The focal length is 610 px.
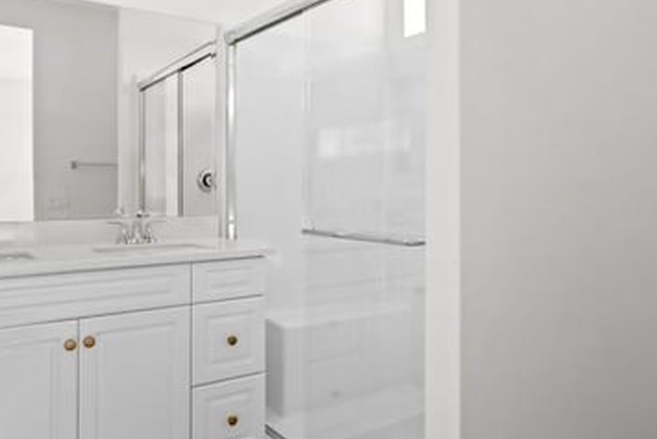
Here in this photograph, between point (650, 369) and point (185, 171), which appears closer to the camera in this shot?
point (650, 369)

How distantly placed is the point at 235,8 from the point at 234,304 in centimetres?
139

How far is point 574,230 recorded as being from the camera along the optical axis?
160 centimetres

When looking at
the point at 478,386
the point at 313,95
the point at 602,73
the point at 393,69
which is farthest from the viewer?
the point at 313,95

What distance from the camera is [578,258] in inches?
63.6

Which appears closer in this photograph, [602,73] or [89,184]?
[602,73]

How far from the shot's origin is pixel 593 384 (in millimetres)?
1671

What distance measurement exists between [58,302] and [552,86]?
1.51m

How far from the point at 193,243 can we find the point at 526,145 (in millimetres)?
1475

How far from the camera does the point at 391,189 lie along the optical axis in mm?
2012

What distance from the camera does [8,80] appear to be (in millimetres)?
2247

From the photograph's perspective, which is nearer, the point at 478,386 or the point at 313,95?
the point at 478,386

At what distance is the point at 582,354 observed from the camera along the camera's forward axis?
5.37 ft

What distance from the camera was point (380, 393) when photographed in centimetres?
212

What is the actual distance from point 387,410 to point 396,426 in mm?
72

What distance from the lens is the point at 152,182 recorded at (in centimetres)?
253

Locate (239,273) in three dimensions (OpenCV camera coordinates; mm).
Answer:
(-315, 192, 2192)

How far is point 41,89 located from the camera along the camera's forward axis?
231 cm

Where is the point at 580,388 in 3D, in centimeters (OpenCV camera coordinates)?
(69, 46, 163)

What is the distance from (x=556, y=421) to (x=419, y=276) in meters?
0.57

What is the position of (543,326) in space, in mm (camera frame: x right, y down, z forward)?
(553, 275, 1533)

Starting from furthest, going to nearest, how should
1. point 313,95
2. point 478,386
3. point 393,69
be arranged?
point 313,95 > point 393,69 > point 478,386

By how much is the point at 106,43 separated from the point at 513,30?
5.46 feet
